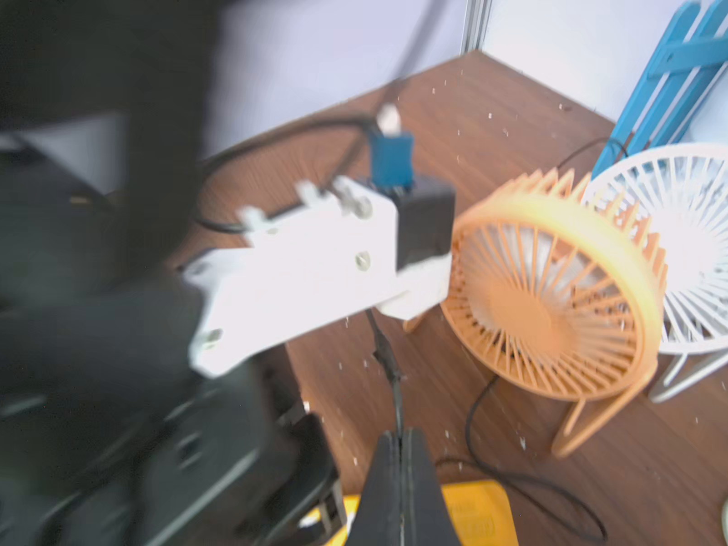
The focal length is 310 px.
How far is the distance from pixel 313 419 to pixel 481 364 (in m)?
0.19

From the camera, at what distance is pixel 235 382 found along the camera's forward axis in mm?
76

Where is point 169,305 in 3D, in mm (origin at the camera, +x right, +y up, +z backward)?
(-49, -8, -82)

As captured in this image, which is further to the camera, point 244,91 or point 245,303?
point 244,91

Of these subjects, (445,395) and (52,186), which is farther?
(445,395)

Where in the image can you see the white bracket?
(300, 274)

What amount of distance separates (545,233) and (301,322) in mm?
129

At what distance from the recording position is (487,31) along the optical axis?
1.812ft

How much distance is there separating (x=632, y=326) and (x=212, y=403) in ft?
0.57

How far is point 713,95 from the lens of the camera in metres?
0.22

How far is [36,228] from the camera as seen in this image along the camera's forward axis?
2.58 inches

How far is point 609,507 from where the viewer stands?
0.19m

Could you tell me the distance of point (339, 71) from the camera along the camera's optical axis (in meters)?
0.49

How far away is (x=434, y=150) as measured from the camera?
402 mm

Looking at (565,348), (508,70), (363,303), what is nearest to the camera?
(363,303)

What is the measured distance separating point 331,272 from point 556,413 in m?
0.22

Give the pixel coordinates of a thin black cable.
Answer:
[394,392]

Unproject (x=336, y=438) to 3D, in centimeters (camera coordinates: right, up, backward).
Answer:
(-2.0, -11.5, -22.8)

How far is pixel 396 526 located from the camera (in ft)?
0.20
